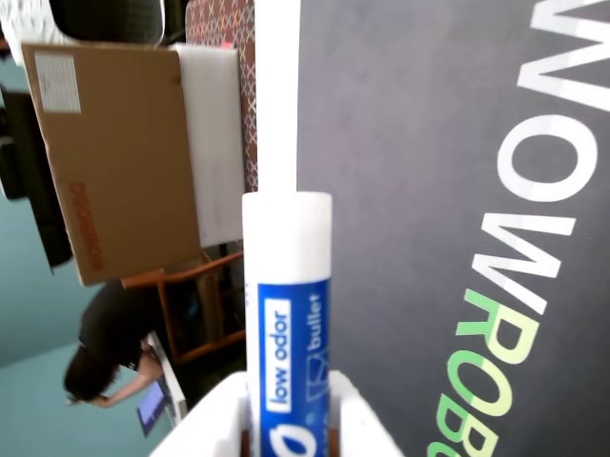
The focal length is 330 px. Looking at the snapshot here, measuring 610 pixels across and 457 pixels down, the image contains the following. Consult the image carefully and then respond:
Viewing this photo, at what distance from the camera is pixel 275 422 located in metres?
0.082

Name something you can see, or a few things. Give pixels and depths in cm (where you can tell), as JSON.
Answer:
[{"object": "cardboard box", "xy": [114, 144], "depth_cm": 52.4}, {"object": "blue marker", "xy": [286, 315], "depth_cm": 8.1}, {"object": "person", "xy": [105, 351]}]

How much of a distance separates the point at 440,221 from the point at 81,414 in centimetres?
301.5

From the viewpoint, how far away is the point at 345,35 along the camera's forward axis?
0.224 meters

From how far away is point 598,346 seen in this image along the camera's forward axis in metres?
0.144

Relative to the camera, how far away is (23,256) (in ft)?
7.942

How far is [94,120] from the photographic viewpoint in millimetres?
499

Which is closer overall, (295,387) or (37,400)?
(295,387)

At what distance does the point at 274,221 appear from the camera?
0.081 meters

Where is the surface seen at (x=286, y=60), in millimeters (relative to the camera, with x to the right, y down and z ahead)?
(-14, -146, 281)

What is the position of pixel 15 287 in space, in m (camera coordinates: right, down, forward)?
(-2.160, 0.406, 2.468)

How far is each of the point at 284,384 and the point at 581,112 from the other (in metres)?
0.154

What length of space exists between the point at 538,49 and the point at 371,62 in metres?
0.097

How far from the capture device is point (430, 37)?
17.7cm

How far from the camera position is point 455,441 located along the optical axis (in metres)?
0.223

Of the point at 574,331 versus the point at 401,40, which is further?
the point at 401,40

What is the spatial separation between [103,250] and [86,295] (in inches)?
106.94

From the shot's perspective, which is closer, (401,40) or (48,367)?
(401,40)
